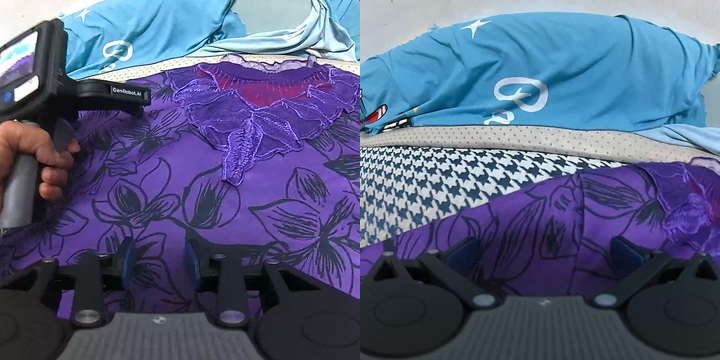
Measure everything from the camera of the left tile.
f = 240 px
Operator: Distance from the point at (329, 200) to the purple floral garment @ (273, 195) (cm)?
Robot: ~5 centimeters.
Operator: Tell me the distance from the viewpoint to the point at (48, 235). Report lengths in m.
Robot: ~0.21 meters.
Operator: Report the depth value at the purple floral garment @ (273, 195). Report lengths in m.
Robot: ~0.19 meters.
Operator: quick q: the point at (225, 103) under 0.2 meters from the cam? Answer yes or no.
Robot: No.
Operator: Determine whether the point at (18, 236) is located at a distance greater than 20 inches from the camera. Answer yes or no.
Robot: No.
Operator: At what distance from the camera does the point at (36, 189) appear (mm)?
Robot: ~192 millimeters.
